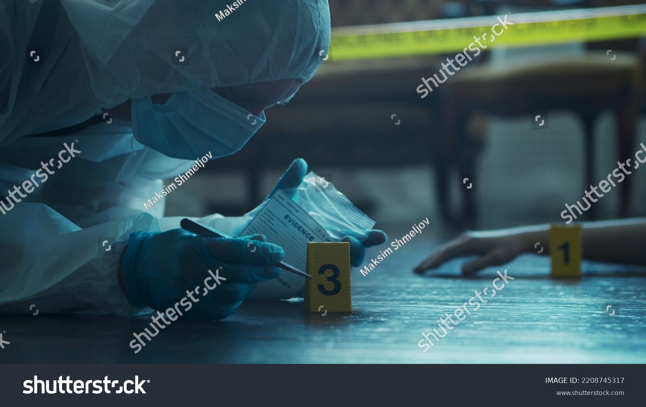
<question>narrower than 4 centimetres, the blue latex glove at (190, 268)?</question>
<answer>No.</answer>
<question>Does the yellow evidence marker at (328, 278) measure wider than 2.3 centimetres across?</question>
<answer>Yes.</answer>
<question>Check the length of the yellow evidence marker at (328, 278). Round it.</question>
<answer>It measures roughly 8 centimetres.</answer>
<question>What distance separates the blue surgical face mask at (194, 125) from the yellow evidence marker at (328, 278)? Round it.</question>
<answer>Close to 25 centimetres.</answer>
